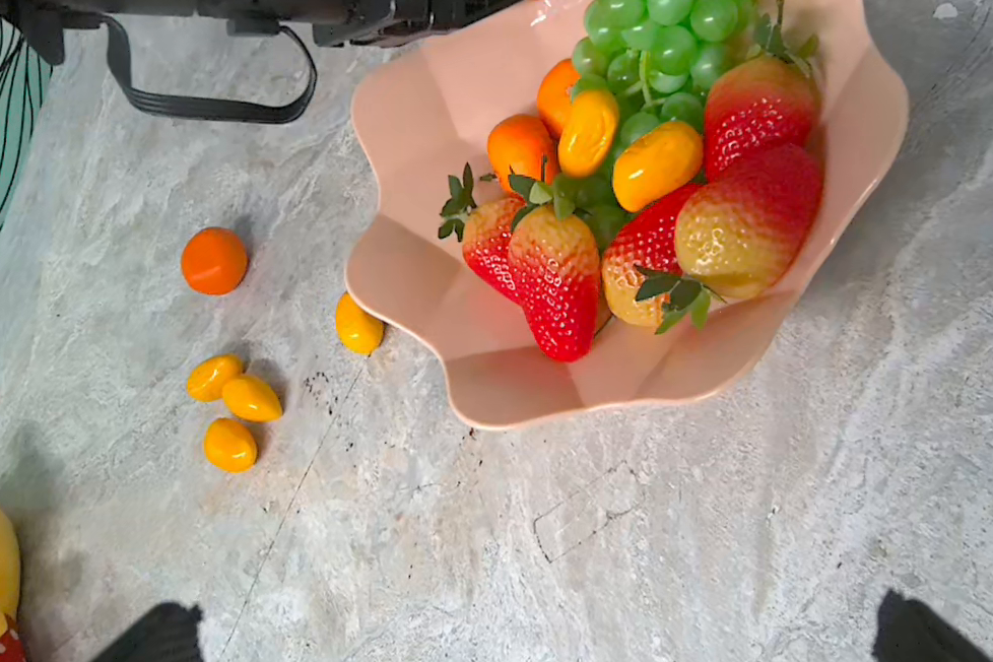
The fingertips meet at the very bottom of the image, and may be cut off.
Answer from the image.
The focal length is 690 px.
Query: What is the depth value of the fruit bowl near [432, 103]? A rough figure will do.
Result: The camera sees the fruit bowl near [432, 103] at a depth of 14 inches.
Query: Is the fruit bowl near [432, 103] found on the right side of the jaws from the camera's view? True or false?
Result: False.
